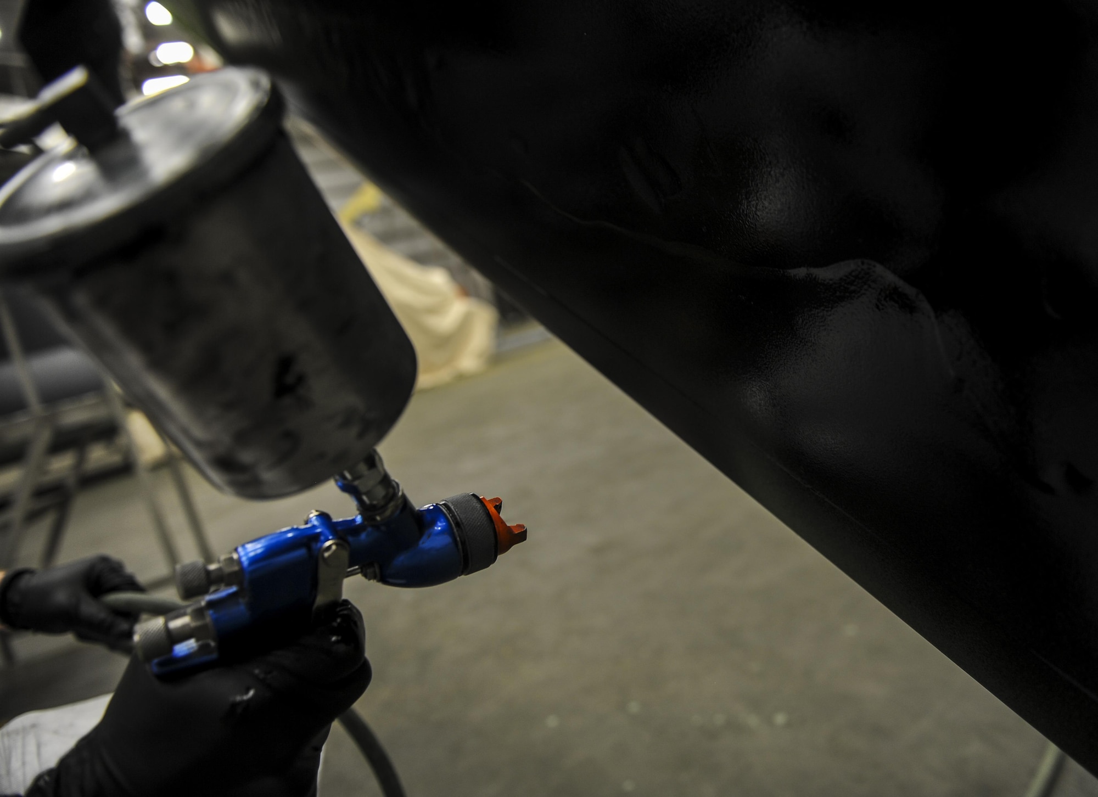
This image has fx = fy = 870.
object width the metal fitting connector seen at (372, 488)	0.7 in
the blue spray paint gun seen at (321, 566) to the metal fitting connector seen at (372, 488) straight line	1.5 in
